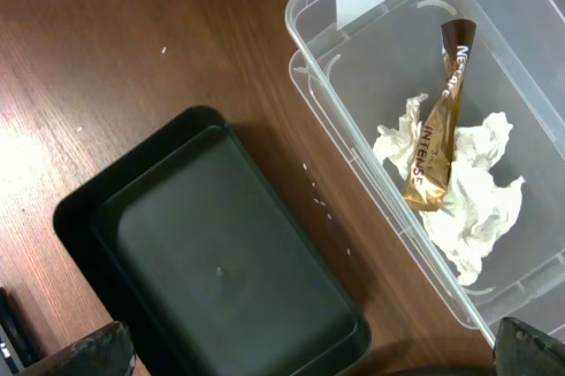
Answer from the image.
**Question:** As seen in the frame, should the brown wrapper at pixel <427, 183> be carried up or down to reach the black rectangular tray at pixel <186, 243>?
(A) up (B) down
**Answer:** (B)

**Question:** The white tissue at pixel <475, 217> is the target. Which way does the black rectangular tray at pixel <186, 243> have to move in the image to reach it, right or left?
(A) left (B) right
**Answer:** (B)

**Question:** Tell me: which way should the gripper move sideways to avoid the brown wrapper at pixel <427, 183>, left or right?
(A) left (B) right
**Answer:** (A)

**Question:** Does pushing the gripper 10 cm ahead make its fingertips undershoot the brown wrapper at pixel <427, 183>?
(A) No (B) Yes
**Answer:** (B)

